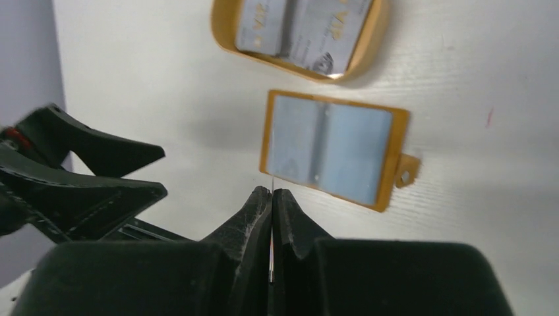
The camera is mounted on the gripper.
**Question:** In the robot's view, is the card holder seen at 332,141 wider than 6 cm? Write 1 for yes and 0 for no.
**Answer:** 1

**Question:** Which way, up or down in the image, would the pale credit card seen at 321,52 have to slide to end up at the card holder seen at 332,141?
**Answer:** Down.

